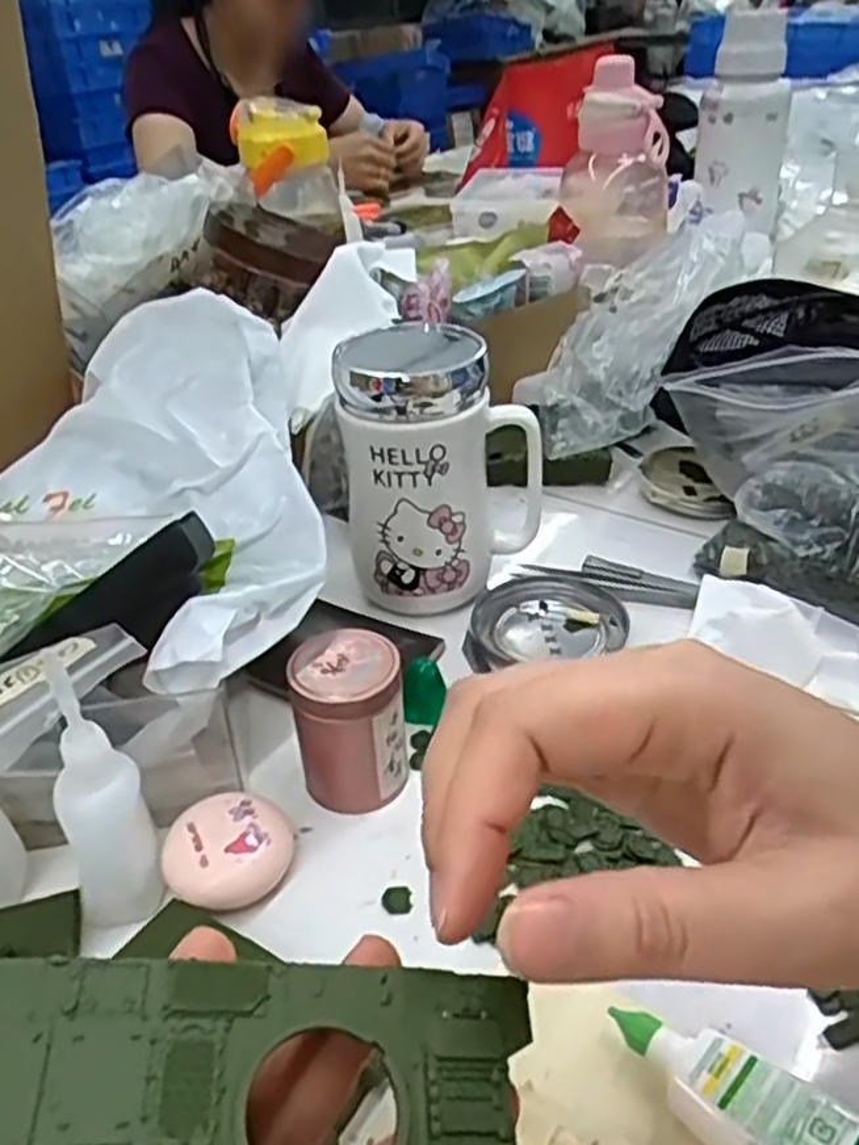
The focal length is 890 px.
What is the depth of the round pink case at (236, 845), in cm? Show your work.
Edge pixels: (160, 854), (295, 854)
True size ≈ 5.2 cm
Size in the image = 295 - 160 = 135 px
Distance = focal length * true size / size in the image = 890 * 5.2 / 135 = 34.3 cm
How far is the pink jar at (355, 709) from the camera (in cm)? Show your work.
Edge pixels: (336, 630), (367, 813)
True size ≈ 7.7 cm
Size in the image = sqrt((367 - 336)^2 + (813 - 630)^2) = 186 px
Distance = focal length * true size / size in the image = 890 * 7.7 / 186 = 36.8 cm
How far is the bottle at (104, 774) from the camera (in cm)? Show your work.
Edge pixels: (52, 649), (125, 925)
True size ≈ 10.2 cm
Size in the image = sqrt((125 - 52)^2 + (925 - 649)^2) = 285 px
Distance = focal length * true size / size in the image = 890 * 10.2 / 285 = 31.9 cm
